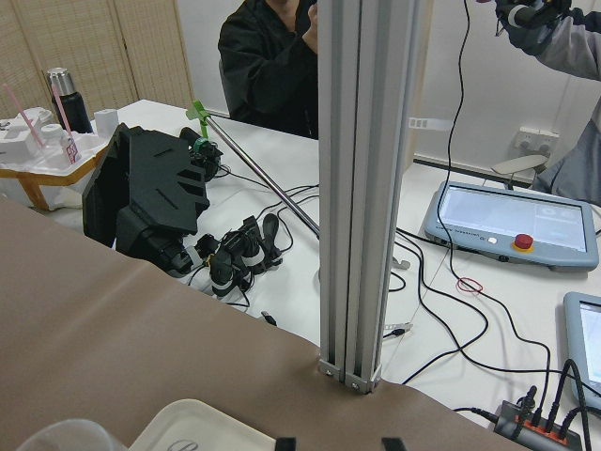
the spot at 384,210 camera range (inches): 13.5
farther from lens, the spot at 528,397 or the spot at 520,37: spot at 520,37
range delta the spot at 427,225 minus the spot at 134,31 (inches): -49.8
